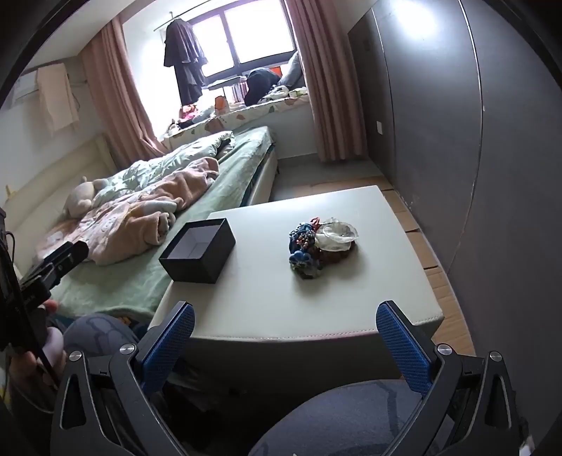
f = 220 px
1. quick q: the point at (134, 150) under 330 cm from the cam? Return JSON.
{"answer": true}
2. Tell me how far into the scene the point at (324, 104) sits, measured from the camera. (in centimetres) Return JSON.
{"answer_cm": 144}
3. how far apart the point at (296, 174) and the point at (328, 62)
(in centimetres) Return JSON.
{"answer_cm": 102}
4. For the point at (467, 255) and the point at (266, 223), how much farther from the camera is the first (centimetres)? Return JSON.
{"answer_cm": 8}
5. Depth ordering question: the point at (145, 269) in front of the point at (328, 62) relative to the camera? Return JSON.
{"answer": true}
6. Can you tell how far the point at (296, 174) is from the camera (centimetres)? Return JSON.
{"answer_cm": 181}
